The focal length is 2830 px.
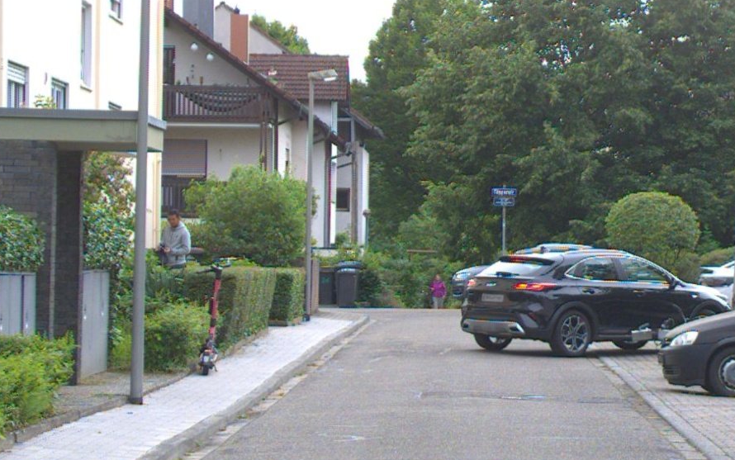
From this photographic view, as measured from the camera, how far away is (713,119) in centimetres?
7115

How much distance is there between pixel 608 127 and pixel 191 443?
163 feet

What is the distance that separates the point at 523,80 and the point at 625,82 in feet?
8.40

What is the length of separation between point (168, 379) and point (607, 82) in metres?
44.8

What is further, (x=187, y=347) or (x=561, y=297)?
(x=561, y=297)

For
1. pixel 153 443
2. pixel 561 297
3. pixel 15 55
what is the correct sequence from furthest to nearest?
pixel 561 297 → pixel 15 55 → pixel 153 443

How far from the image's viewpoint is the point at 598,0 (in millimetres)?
69914

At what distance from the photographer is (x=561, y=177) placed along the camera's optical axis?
228 feet

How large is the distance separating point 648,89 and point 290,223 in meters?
20.6

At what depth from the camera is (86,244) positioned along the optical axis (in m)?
27.7

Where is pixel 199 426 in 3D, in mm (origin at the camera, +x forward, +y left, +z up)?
(22496, 1333, -1550)

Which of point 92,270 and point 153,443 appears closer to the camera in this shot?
point 153,443

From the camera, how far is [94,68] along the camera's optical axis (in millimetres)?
42851

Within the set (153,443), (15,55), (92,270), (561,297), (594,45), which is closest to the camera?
(153,443)

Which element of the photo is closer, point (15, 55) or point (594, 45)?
point (15, 55)

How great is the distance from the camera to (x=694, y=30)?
7081cm

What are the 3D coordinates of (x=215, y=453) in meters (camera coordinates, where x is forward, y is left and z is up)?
(21.15, 1.13, -1.66)

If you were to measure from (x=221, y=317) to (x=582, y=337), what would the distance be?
8649 mm

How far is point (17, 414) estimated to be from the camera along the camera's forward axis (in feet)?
60.6

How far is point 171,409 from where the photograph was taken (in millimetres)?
24672

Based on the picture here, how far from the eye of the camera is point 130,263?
30.0 m

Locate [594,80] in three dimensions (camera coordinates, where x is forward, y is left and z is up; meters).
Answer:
(69.68, -5.58, 3.66)

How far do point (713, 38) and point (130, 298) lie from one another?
42367 mm
